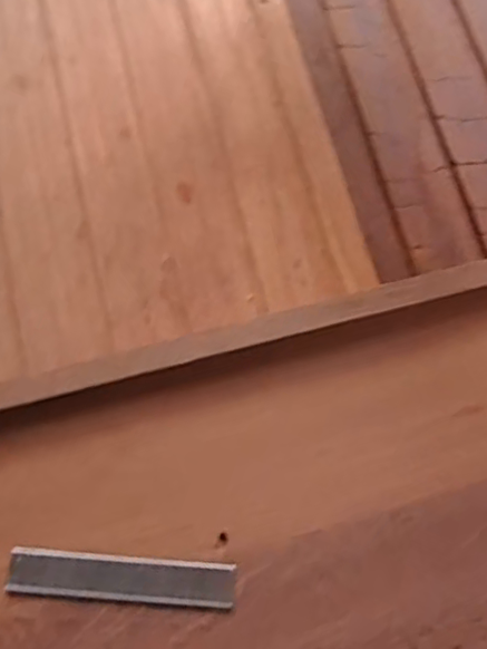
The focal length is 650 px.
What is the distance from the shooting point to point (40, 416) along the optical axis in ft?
1.252

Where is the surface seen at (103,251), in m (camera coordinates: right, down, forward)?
(-0.090, -0.048, 0.410)

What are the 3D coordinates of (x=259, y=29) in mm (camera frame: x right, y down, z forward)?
(11, -210, 434)

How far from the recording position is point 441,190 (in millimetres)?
424

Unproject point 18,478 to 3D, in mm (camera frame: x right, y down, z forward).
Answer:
(-126, 83, 380)

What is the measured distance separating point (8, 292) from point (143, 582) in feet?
0.598

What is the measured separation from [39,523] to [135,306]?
130 millimetres

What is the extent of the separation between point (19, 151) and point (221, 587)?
0.290 meters

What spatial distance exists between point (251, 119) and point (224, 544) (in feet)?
0.859

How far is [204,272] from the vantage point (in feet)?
1.343

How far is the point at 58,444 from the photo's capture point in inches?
15.07

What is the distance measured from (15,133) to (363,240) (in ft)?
0.789

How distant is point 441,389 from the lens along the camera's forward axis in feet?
1.309

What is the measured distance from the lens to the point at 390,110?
0.430m

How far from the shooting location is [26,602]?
1.220 feet

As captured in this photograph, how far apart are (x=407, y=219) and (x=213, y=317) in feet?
0.465

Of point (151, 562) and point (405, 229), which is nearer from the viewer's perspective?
point (151, 562)

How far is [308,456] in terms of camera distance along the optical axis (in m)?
0.392

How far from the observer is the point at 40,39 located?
0.432 m

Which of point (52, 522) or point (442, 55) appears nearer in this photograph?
point (52, 522)
